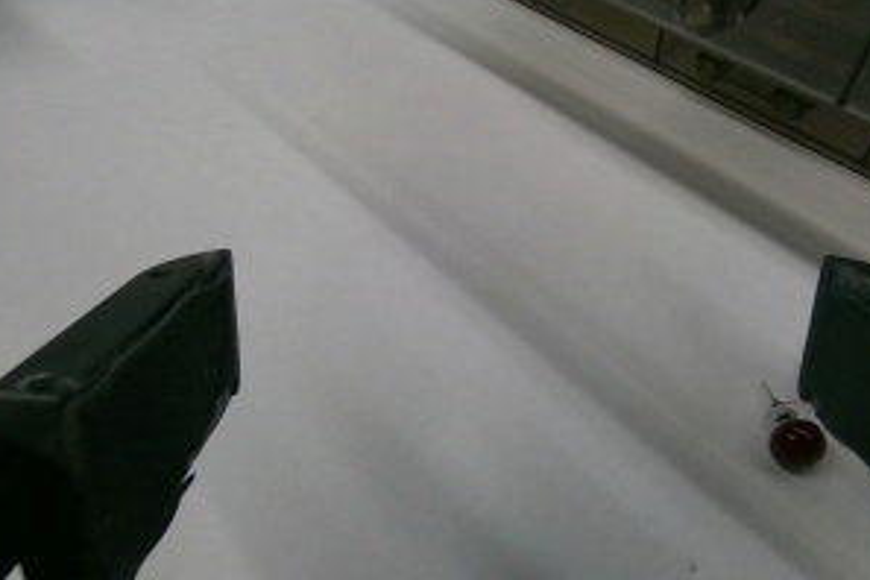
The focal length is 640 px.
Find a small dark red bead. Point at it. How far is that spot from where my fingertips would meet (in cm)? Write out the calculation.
Where the fingertips would meet: at (503, 265), depth ≈ 11.2 cm
Small dark red bead: at (798, 440), depth ≈ 13.5 cm
Forward = object depth - fingertip depth = 13.5 - 11.2 = 2.3 cm
Right of the fingertips ≈ 6.5 cm
Down from the fingertips ≈ 3.9 cm
Distance = √(forward² + right² + down²) = √(2.3² + 6.5² + 3.9²) = 7.9 cm
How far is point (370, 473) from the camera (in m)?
0.144
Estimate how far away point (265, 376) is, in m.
0.161
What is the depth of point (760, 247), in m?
0.172
